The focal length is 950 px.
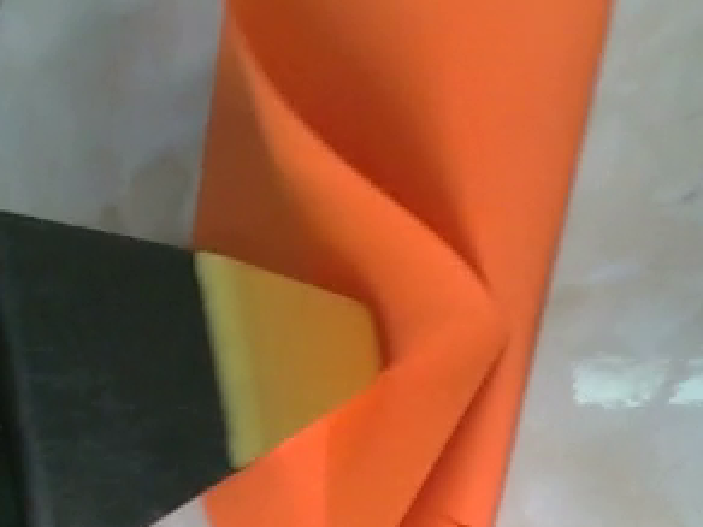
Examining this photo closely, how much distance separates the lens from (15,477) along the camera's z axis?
135 mm

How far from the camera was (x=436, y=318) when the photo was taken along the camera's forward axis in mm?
168

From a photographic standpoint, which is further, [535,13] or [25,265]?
[535,13]

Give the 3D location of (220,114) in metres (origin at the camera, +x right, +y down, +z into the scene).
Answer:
(-0.029, -0.033, 0.219)

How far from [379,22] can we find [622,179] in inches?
2.33

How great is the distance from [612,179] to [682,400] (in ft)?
0.119

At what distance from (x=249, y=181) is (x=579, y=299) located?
0.086 m

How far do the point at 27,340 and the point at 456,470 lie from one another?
7.6cm

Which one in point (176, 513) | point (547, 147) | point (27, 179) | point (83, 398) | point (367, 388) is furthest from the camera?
point (27, 179)

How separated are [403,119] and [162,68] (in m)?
0.082

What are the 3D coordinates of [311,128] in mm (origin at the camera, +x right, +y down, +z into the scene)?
(-8, -25, 186)

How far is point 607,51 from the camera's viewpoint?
0.498 feet

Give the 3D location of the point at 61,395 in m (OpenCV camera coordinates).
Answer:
(-0.041, 0.019, 0.134)

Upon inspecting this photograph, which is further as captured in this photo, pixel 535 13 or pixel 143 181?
pixel 143 181

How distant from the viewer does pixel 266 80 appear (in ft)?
0.597

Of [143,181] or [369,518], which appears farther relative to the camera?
[143,181]

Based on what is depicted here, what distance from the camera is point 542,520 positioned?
0.507 ft

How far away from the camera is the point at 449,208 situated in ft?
0.560

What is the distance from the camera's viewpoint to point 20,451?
13.3cm

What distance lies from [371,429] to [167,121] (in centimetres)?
9.8

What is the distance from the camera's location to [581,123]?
0.506ft

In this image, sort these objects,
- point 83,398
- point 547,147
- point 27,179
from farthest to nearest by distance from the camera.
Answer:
point 27,179 → point 547,147 → point 83,398

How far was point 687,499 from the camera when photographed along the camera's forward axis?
137mm
